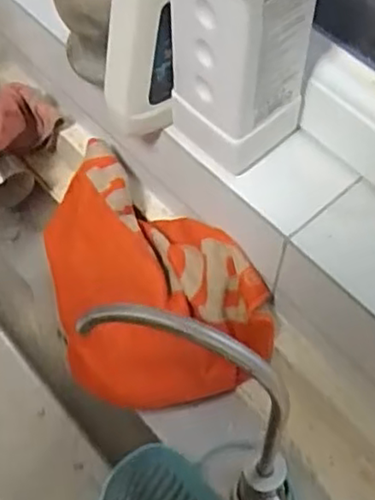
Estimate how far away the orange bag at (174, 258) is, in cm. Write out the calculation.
Opposite edges: (102, 142), (102, 400)
Physical span: about 22.3 cm
Apparent span = 400 - 142 = 258 px
Focal length: about 660 px
Depth = focal length * physical span / apparent span = 660 * 22.3 / 258 = 57.0 cm
